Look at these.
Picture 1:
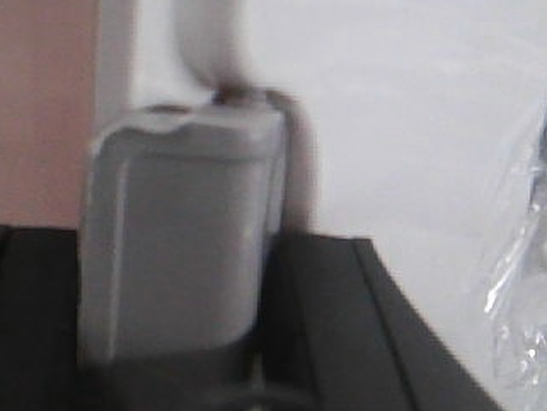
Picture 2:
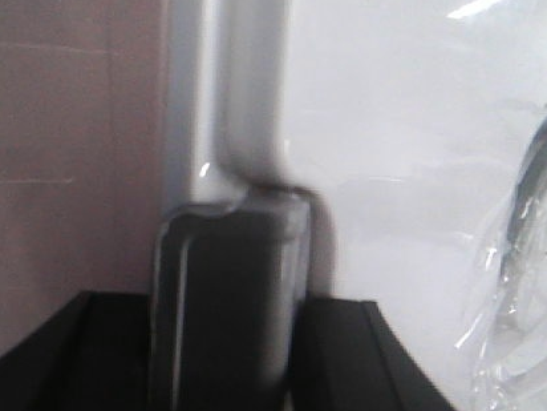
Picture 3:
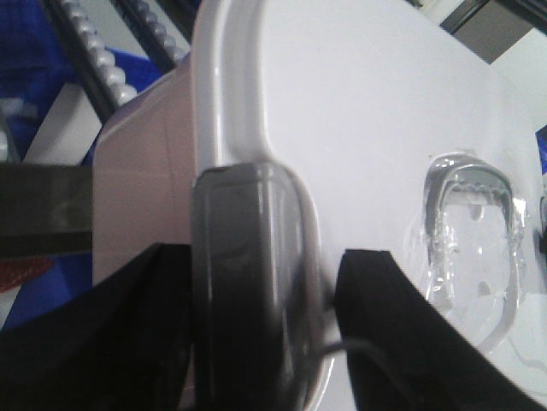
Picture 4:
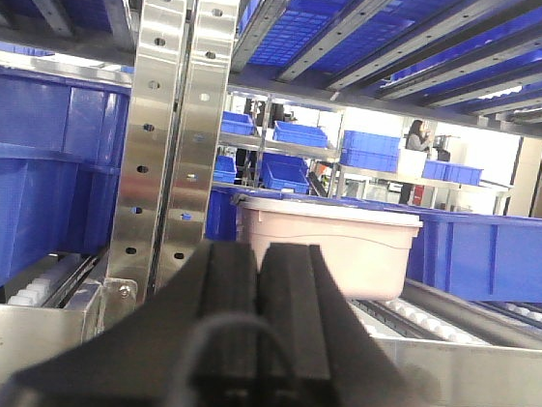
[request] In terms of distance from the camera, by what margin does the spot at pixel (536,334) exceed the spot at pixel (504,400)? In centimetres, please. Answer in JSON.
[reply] {"estimate_cm": 12.4}
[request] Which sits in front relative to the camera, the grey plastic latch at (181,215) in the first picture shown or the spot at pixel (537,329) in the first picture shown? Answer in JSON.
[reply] {"estimate": "grey plastic latch at (181,215) in the first picture shown"}
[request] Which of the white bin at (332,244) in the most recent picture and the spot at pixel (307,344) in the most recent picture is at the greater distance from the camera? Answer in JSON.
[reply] {"estimate": "white bin at (332,244) in the most recent picture"}
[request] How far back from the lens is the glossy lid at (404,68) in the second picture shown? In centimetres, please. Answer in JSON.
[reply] {"estimate_cm": 11.6}
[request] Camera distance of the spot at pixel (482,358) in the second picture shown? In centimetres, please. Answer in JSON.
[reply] {"estimate_cm": 17.2}
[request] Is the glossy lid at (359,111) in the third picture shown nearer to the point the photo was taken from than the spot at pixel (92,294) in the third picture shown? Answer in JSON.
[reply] {"estimate": false}
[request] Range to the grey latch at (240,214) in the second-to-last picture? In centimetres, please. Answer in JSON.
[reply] {"estimate_cm": 9.4}
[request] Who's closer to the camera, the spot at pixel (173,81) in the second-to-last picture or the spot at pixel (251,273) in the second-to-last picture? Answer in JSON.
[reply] {"estimate": "spot at pixel (251,273) in the second-to-last picture"}
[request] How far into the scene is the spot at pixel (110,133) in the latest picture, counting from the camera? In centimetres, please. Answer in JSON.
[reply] {"estimate_cm": 86.4}
